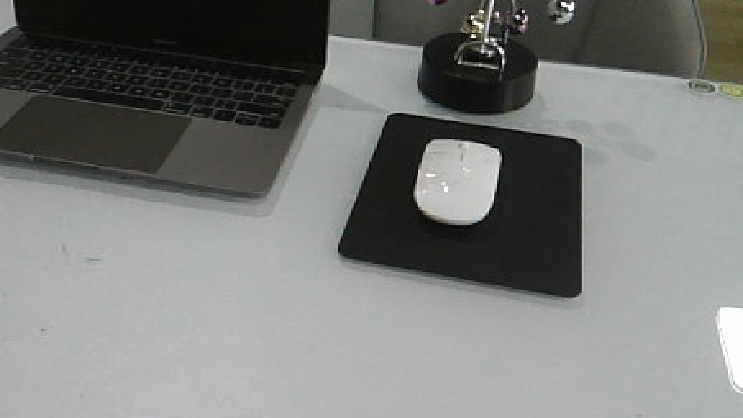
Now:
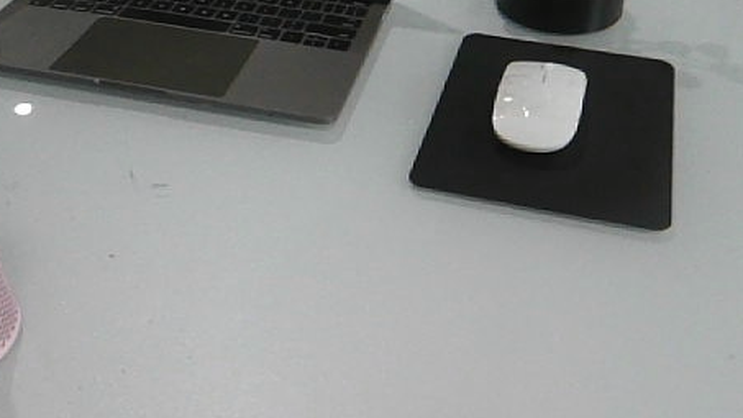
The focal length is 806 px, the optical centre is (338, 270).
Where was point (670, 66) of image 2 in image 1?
[577, 144]
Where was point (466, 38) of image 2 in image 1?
[390, 117]
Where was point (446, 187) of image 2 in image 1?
[373, 258]
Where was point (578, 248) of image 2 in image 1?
[496, 315]
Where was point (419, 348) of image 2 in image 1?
[347, 414]
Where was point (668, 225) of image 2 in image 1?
[579, 291]
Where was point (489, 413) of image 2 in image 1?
out of view
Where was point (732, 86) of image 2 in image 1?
[634, 162]
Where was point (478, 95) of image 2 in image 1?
[401, 171]
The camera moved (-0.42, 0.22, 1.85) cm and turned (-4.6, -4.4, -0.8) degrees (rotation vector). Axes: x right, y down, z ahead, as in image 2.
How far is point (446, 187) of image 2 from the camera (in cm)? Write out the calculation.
Same point in image 1: (373, 258)
Lens distortion: small
With the camera's turn undone = (373, 258) rotated by (4.6, 4.4, 0.8) degrees = (436, 194)
Parallax in x = 436 - 446 = -10 px
Pixels from centre = 436 - 338 = 98 px
Depth = (focal length × move right - pixels from centre × move ahead) / parallax = (806 × (-0.42) - 98 × 1.85) / (-10) = (-338.52 - 181.3) / (-10) = -519.82 / (-10) = 52.0 cm
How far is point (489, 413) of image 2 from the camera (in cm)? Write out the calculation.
Same point in image 1: out of view, so can't triangulate
Depth ≈ 39.7 cm
